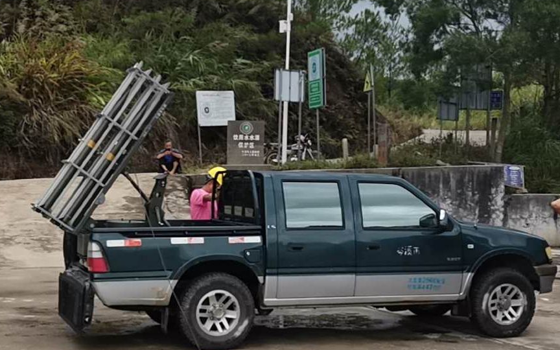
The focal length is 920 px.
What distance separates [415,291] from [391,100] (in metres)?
30.1

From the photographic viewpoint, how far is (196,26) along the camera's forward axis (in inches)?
1165

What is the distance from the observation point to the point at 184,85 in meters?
25.6

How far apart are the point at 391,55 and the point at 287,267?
3217cm

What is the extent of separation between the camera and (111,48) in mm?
26228

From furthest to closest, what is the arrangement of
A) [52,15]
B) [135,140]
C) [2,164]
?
[52,15]
[2,164]
[135,140]

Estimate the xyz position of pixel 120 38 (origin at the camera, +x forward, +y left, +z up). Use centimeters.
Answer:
(2748, 466, 399)

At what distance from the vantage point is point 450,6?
23966 mm

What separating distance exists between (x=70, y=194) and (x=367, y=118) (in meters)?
23.4

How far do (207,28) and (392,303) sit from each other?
20.5m

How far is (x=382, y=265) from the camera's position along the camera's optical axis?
9231mm

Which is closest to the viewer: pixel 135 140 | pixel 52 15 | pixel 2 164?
pixel 135 140

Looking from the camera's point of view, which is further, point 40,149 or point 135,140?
point 40,149

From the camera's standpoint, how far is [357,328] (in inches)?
411

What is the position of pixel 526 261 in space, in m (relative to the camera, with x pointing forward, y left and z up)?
(9.83, -2.69, -0.94)

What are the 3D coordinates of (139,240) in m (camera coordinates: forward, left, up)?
(8.62, 1.30, -0.61)

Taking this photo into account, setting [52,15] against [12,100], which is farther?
[52,15]

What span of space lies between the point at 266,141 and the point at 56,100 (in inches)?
272

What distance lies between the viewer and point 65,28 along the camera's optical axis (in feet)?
91.2

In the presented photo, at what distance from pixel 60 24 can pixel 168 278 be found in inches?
831

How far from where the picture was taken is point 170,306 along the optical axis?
889cm

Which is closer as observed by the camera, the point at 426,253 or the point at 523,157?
the point at 426,253

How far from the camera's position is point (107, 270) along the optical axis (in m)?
8.50
